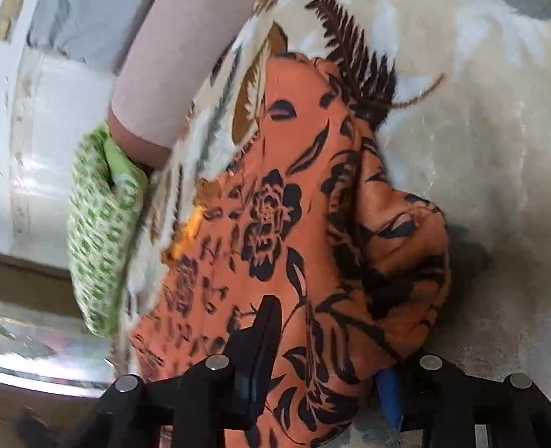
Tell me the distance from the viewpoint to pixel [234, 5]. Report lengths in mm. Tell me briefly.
The estimated depth of pixel [234, 5] from the camera is 477 mm.
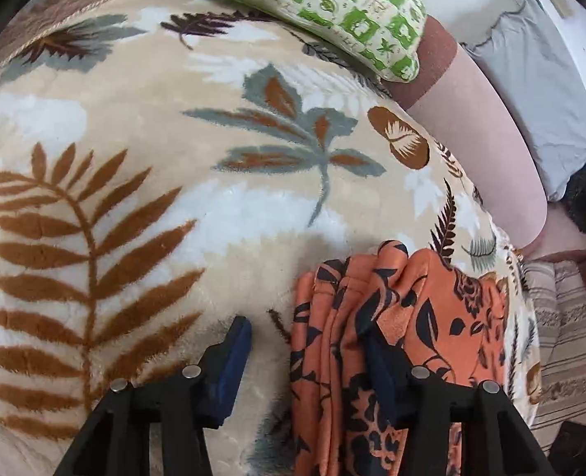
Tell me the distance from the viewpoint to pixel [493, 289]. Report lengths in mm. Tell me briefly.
The estimated depth of pixel [493, 289] from the camera is 195 mm.
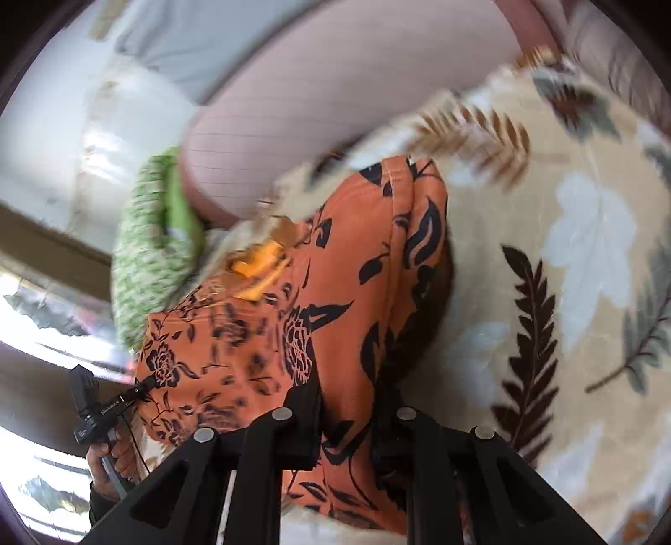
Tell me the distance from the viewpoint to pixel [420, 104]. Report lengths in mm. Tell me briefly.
The estimated depth of pixel [420, 104] from the camera is 273 mm.
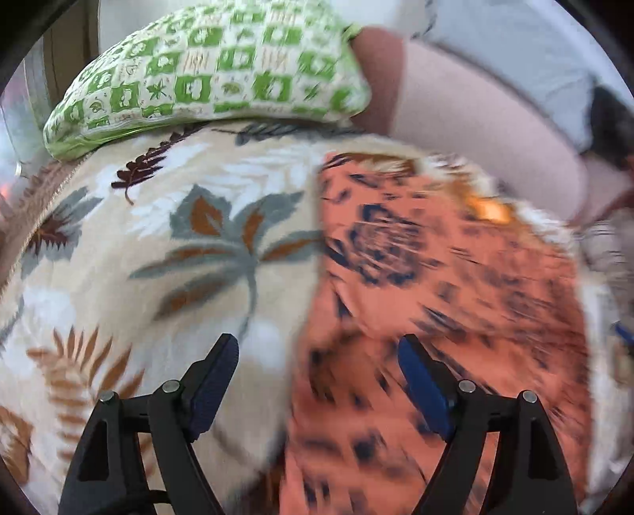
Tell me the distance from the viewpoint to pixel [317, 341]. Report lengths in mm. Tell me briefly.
The estimated depth of pixel [317, 341] from the camera is 132 mm.
